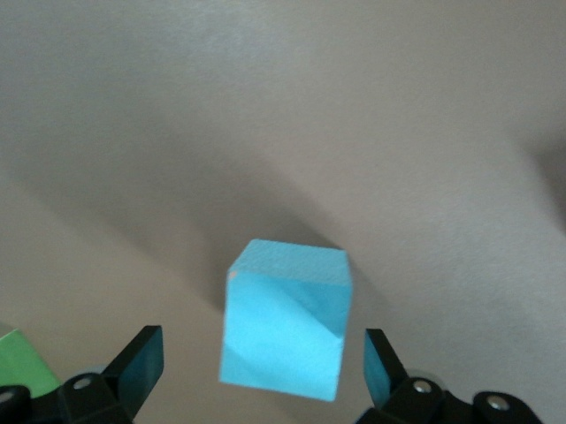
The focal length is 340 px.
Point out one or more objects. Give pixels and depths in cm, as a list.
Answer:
- light blue block (285,323): 16.2 cm
- green block (18,363): 24.1 cm

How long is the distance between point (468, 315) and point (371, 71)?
158 mm

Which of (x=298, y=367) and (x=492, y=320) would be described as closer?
(x=298, y=367)

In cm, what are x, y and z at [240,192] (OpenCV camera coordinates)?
(-2.8, -1.5, 21.3)

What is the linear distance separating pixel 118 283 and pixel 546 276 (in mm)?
271

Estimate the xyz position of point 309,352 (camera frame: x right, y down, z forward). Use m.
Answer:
(0.012, 0.066, 0.164)

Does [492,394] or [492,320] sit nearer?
[492,394]

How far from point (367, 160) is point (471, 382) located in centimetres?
15.7

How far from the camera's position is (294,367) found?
16.6cm

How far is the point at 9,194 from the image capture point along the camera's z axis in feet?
0.761

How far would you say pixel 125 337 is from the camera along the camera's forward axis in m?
0.241

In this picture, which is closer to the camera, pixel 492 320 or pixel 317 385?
pixel 317 385

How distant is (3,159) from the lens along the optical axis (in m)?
0.228

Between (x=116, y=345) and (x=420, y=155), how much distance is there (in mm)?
241

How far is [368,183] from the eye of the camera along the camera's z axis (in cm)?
20.3

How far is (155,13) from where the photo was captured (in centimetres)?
20.0

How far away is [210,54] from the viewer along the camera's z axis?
7.88 inches

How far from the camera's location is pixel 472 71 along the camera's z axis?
0.186m
